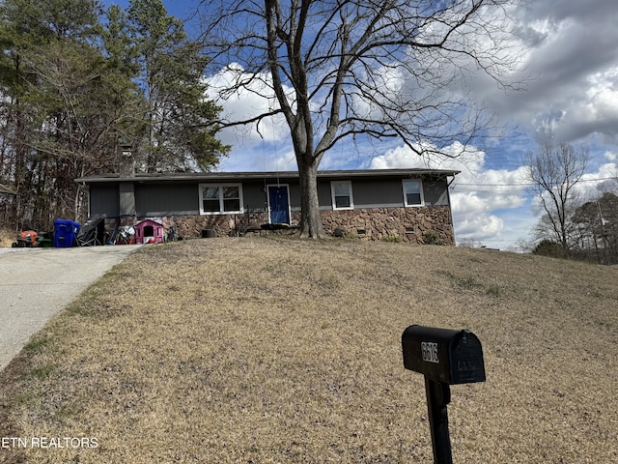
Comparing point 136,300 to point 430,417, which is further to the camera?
point 136,300

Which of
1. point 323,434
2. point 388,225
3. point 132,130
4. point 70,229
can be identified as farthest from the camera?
point 132,130

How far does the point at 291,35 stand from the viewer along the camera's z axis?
1307cm

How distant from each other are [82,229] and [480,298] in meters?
12.7

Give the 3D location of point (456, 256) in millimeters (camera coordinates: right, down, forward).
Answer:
(3885, 650, 11914)

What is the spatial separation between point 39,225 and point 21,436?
2349 cm

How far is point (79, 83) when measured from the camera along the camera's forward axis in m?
21.6

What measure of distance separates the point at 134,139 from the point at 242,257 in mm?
16827

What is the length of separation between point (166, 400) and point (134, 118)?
18895 millimetres

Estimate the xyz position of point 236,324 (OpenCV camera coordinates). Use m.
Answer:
(-0.92, 1.17, 5.71)

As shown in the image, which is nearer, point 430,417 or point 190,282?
point 430,417

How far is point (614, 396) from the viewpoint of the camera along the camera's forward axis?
452 cm

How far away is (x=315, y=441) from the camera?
3262 millimetres

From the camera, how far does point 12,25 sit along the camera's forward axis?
22.7m

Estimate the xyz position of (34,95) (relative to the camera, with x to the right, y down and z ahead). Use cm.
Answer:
(-1295, -644, 2128)

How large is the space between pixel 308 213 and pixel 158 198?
20.8ft

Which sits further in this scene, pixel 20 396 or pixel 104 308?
pixel 104 308

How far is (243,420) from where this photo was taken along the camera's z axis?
11.6 feet

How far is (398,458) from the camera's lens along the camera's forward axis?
10.2 ft

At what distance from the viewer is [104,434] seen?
321cm

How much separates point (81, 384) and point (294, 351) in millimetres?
2099

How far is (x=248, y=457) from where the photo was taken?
118 inches

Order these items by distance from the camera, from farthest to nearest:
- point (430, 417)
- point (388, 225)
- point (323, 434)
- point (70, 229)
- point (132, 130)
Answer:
point (132, 130)
point (388, 225)
point (70, 229)
point (323, 434)
point (430, 417)
